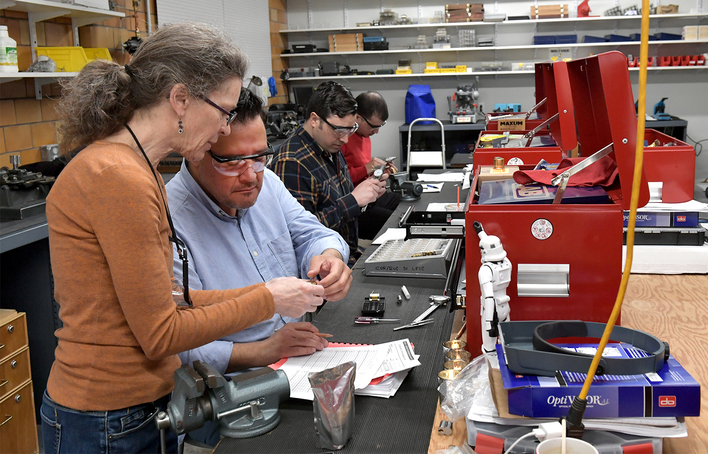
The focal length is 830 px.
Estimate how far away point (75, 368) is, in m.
1.325
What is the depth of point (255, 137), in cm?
158.4
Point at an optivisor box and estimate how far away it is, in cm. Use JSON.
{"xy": [604, 390], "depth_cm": 117.5}
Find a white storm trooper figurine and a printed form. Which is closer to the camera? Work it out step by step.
White storm trooper figurine: pixel (492, 286), depth: about 135.5 cm
Printed form: pixel (345, 354), depth: about 150.1 cm
Depths: 135.5 < 150.1
Closer to the camera: white storm trooper figurine
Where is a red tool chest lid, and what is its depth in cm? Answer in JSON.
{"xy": [607, 117], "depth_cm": 148.1}
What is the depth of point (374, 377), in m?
1.395
